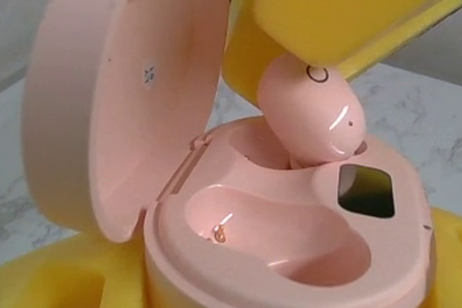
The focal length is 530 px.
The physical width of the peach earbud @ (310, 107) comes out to 1.4 centimeters.
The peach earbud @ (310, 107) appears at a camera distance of 8.4 centimeters.
